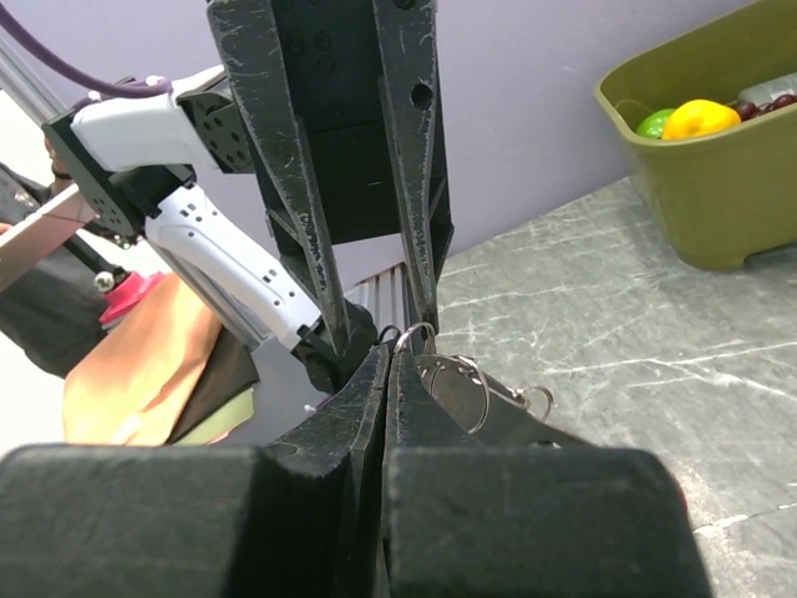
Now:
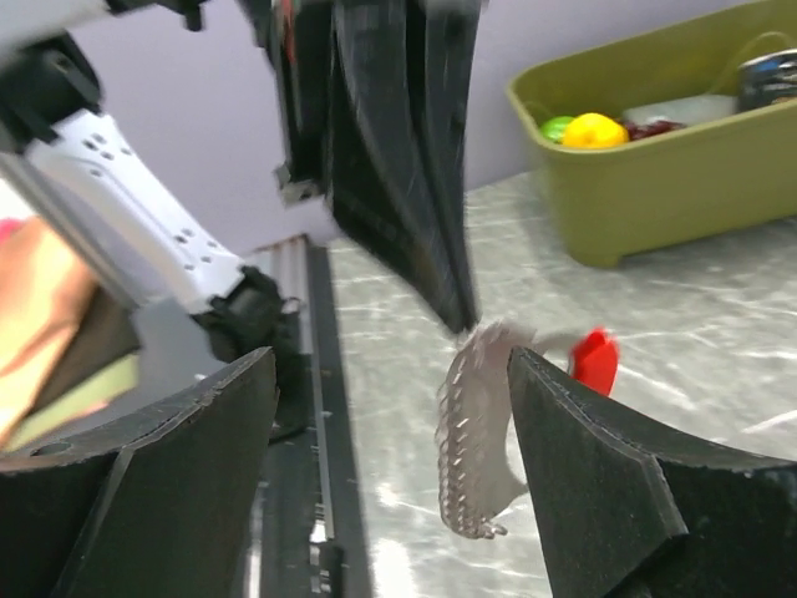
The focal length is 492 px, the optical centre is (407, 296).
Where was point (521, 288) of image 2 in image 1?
[628, 300]
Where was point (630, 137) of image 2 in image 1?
[744, 118]
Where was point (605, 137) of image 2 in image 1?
[713, 123]
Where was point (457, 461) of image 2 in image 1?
moved
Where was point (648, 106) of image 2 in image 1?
[768, 82]
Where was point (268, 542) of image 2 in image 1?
hidden
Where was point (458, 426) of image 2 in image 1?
hidden
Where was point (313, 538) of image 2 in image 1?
hidden
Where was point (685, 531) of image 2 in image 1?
on the gripper
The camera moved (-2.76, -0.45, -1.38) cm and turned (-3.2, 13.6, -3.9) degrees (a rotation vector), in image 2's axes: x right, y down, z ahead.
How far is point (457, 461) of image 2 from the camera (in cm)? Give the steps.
Match in image 1: it moved, so can't triangulate
Estimated depth ≈ 21.5 cm
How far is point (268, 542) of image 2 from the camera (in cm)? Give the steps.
Match in image 1: hidden, so can't triangulate
Estimated depth ≈ 44.6 cm
